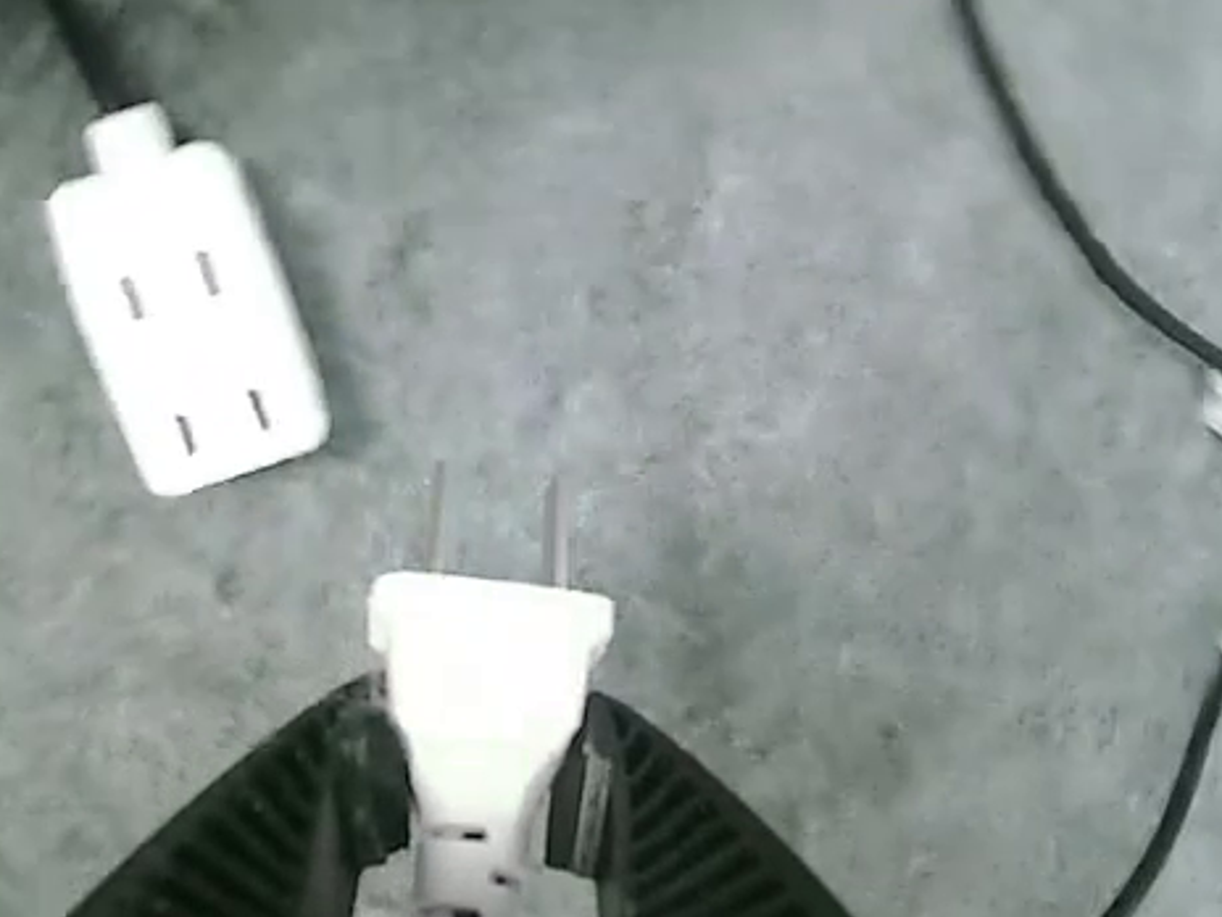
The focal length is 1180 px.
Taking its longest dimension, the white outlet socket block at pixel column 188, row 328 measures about 5.8cm.
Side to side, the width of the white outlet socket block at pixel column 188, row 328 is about 3.2cm.
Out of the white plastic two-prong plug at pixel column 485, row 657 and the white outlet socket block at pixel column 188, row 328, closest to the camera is the white plastic two-prong plug.
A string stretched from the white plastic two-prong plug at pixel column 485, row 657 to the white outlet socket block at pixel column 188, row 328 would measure 9.2cm.
